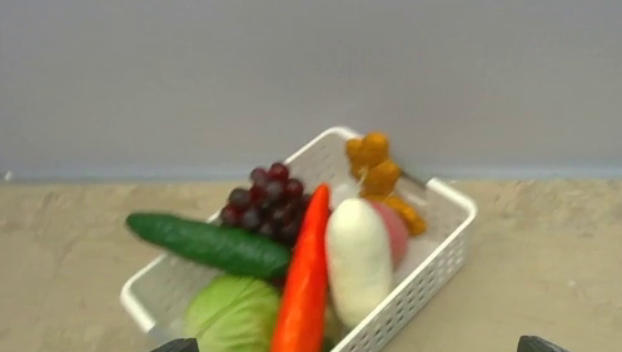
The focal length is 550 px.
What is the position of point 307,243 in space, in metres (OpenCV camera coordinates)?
(-0.003, 0.062, 0.494)

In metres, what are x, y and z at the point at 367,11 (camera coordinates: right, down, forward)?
(0.056, -0.159, 0.539)

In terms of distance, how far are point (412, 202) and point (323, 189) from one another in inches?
4.56

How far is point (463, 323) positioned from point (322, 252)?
16.1 centimetres

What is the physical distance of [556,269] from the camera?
0.533m

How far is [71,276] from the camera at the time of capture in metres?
0.668

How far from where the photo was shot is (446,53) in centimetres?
55.2

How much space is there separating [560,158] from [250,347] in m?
0.412

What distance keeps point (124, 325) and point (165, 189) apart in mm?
201

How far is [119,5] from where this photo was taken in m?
0.594

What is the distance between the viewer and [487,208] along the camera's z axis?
60.8 centimetres

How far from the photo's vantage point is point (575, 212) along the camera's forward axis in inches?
22.77

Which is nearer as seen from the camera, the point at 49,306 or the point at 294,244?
the point at 294,244

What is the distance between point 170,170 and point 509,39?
18.67 inches

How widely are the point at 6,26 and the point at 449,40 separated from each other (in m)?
0.488

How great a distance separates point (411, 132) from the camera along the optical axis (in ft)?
2.082

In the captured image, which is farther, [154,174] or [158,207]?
[154,174]

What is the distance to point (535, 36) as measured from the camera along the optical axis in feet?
1.700

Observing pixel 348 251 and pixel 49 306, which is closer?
pixel 348 251

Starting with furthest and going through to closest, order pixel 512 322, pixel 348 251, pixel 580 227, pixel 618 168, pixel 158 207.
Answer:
pixel 158 207
pixel 618 168
pixel 580 227
pixel 512 322
pixel 348 251

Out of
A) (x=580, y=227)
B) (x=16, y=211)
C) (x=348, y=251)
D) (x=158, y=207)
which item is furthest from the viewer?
(x=16, y=211)

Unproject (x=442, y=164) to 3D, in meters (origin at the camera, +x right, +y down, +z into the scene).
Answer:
(0.163, -0.014, 0.662)

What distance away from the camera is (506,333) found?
497 millimetres
